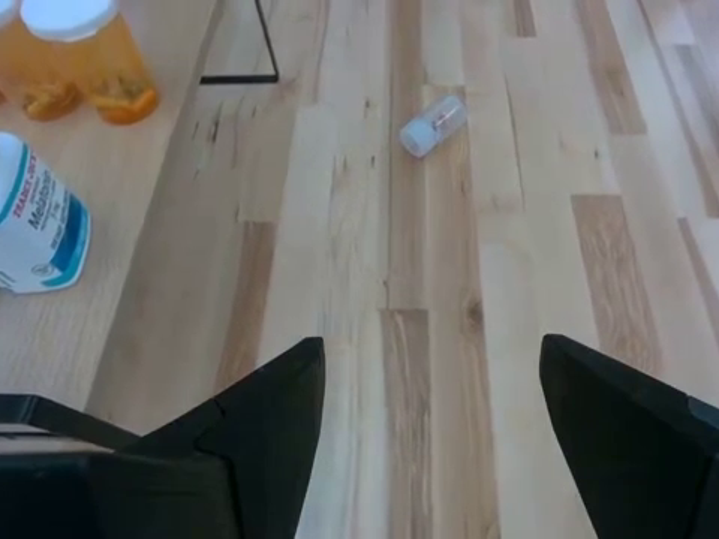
From the camera, how far is the spot at pixel (66, 318) in centimetres?
Answer:
Approximately 23.7 cm.
What's the spatial distance between the spot at pixel (198, 36) and the spot at pixel (39, 135) in centimetres?
Answer:
roughly 12.1 cm
The spot at pixel (504, 216): more than 70 cm from the lens or not? (yes/no)
Answer:
no
How much farther off is the spot at pixel (174, 23) than the spot at pixel (39, 135) in centimetres?
Answer:
Just about 5.0 cm.
